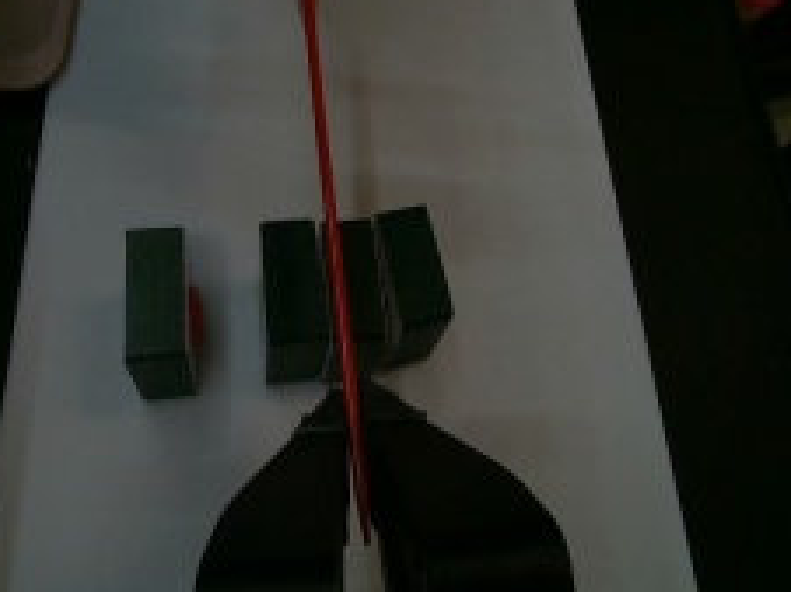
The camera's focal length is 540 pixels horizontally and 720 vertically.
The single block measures 1.8 centimetres across.
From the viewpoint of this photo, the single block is 17.1 centimetres away.
